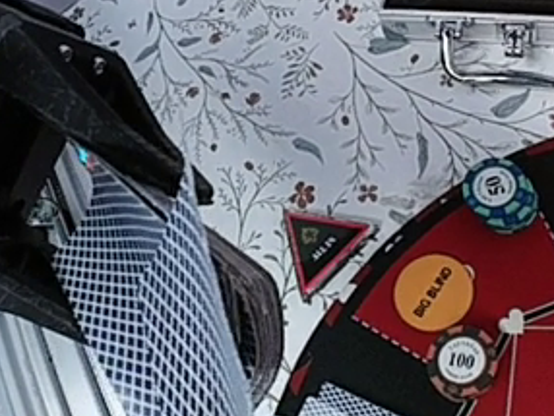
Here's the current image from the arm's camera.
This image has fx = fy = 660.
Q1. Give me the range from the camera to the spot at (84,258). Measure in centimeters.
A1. ~19.6 cm.

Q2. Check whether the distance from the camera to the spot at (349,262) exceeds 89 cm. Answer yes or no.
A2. No.

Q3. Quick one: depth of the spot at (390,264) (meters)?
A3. ~0.412 m.

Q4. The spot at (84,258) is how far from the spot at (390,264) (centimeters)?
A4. ~25.3 cm.

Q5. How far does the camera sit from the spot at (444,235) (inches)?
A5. ~16.1 in.

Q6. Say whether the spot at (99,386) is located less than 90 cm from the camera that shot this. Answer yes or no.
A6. Yes.

